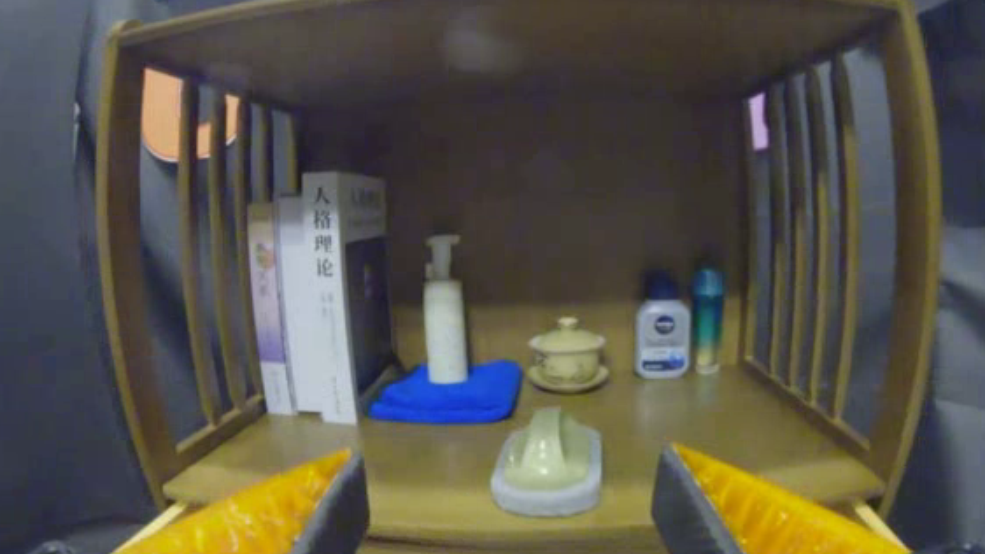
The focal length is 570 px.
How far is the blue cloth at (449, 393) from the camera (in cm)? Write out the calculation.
Real size ~ 14.2 cm
Edge pixels: (375, 399), (518, 389)
Size in the image = sqrt((518 - 375)**2 + (399 - 389)**2) = 143 px
Distance from the camera = focal length * real size / size in the image = 570 * 14.2 / 143 = 56.6 cm
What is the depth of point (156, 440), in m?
0.33
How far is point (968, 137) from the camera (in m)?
0.72
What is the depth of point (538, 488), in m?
0.33
